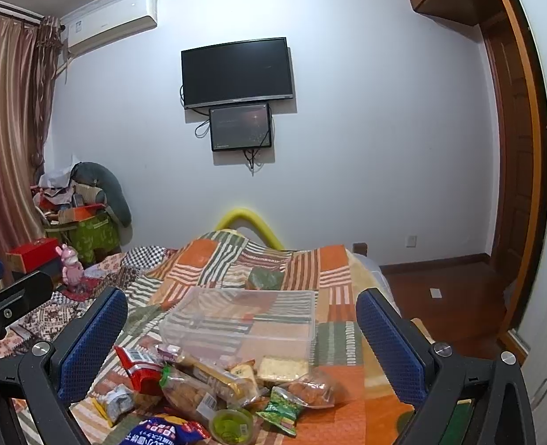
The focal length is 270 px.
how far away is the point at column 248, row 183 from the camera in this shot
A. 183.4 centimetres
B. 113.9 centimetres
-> A
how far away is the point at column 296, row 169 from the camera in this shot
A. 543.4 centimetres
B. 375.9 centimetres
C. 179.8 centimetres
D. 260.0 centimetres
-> C
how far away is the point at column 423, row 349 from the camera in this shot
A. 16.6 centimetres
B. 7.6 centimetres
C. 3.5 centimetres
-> B
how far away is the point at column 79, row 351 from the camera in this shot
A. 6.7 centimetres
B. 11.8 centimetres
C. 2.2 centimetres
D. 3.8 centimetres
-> A
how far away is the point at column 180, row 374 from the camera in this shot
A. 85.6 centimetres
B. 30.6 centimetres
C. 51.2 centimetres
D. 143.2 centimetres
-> B
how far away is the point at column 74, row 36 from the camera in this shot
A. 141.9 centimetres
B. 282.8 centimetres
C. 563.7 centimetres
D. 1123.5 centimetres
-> A
